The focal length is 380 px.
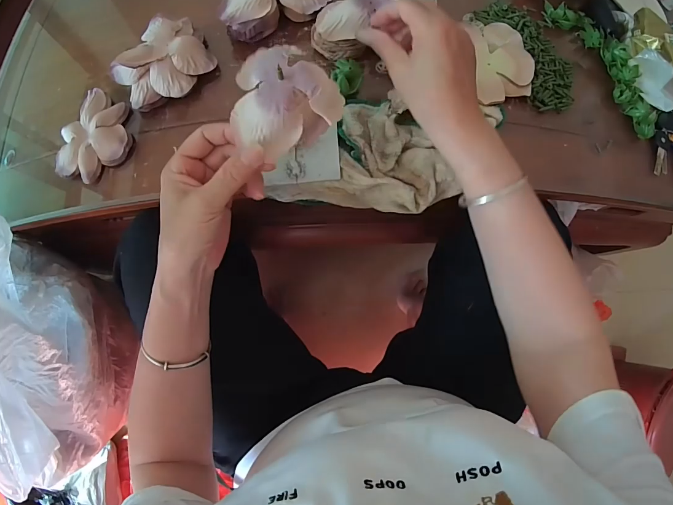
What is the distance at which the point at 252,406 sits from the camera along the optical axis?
1.414 ft

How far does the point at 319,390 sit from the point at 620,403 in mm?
351

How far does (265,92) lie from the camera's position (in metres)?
0.24

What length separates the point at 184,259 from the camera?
269 mm

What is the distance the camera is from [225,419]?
0.42m

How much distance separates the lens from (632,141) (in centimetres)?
36.4

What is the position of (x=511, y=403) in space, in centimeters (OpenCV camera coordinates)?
(17.3, 14.6, 32.2)

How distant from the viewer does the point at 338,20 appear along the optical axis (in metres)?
0.31

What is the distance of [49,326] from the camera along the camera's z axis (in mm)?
279

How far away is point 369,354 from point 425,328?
41.5cm

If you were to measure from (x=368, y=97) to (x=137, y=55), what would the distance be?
10.02 inches

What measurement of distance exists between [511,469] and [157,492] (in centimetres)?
26.1

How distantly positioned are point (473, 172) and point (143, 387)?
0.33m

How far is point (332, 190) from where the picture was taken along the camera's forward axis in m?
0.35

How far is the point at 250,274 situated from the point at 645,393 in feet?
2.61

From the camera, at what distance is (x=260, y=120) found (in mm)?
249

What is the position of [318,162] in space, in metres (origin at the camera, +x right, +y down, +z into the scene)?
(-0.017, -0.083, 0.343)

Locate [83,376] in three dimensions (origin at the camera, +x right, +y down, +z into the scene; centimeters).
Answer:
(-30.9, 13.6, 36.1)
